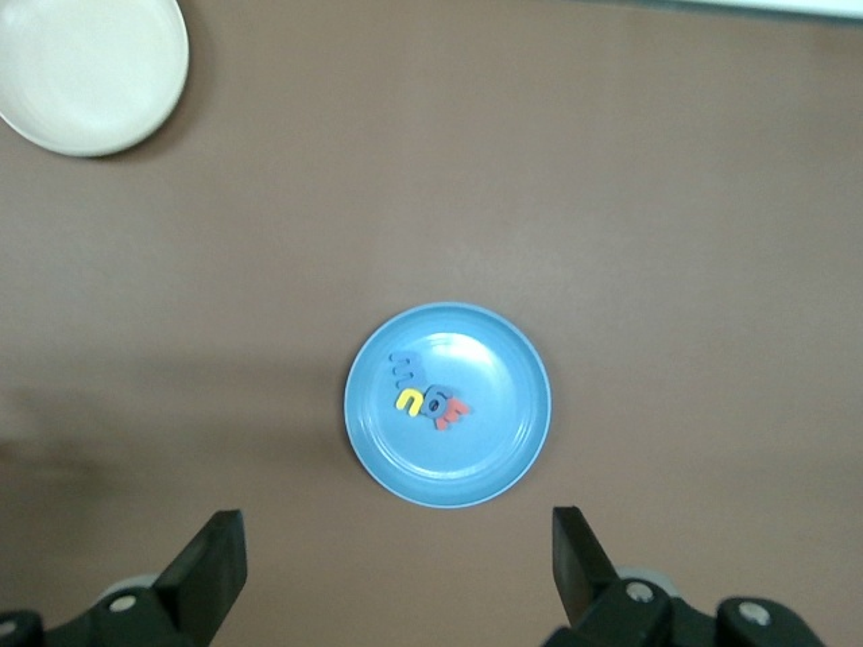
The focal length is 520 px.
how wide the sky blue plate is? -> The estimated width of the sky blue plate is 197 millimeters.
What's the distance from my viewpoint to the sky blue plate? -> In this image, the depth of the sky blue plate is roughly 516 millimeters.
